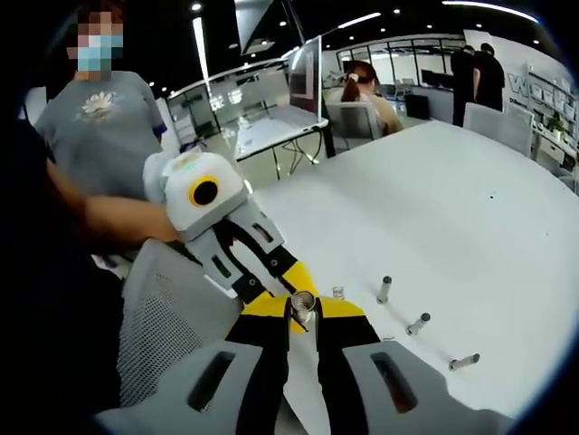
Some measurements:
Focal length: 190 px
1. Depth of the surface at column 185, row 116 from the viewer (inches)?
Approximately 147.4 in.
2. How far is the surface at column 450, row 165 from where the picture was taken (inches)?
Approximately 17.6 in.
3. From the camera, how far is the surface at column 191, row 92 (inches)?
Approximately 139.3 in.
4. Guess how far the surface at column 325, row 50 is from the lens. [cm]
Approximately 404.3 cm.
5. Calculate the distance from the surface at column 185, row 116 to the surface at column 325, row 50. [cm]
Approximately 433.2 cm.
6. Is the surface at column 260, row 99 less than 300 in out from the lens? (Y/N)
Y.
